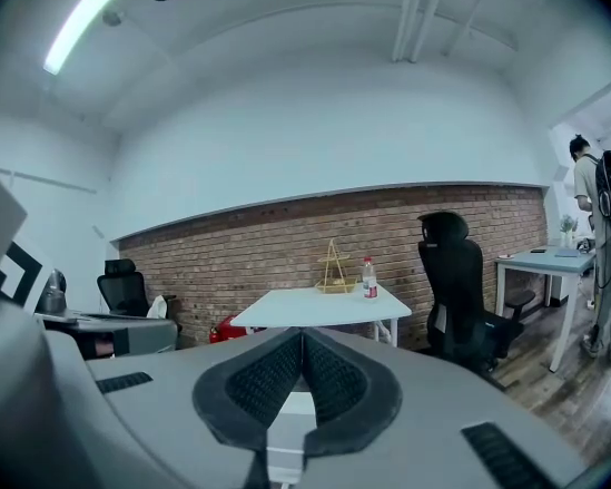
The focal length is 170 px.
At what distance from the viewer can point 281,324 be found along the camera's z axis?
0.661 m

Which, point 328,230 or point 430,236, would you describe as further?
point 328,230

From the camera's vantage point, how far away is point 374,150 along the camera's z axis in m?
1.086

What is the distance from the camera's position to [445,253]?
712mm

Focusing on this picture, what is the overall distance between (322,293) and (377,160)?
3.275ft

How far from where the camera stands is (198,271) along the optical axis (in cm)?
141.2

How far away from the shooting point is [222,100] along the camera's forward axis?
4.126 ft

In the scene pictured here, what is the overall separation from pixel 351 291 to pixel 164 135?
8.019 ft

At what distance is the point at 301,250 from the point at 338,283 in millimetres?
383

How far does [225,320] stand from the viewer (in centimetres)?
123.9

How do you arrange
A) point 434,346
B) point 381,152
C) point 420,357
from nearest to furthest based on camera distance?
point 420,357, point 434,346, point 381,152

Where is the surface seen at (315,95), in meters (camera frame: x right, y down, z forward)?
(0.090, -1.245, 1.141)

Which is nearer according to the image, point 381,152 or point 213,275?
point 381,152

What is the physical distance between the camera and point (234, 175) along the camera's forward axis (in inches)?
48.23

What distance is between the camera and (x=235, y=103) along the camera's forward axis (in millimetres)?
1236

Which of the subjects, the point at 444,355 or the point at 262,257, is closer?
the point at 444,355

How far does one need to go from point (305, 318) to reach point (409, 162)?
124.0 centimetres

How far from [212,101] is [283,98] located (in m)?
0.789

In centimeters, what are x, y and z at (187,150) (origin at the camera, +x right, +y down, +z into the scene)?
(-113.0, -90.5, 130.2)

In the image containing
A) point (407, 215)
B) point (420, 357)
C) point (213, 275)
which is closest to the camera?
point (420, 357)

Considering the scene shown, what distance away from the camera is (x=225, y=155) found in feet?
4.066

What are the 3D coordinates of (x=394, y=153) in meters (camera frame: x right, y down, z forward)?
(0.650, -0.665, 1.067)

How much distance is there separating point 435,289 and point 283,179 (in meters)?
1.247
